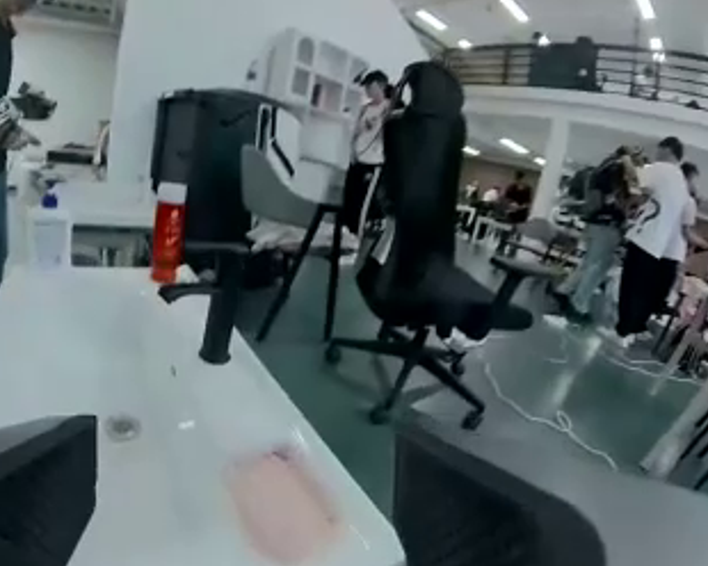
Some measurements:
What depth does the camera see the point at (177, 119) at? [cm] The point at (177, 119) sits about 148.6cm away.
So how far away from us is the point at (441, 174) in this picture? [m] It's 0.958m away.
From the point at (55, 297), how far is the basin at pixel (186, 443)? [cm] Somewhere around 38.1cm.
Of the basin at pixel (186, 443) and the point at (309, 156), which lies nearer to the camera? The basin at pixel (186, 443) is in front.
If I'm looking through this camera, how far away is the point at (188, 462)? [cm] It's about 30.7cm away.
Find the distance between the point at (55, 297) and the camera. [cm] Around 44.6cm.
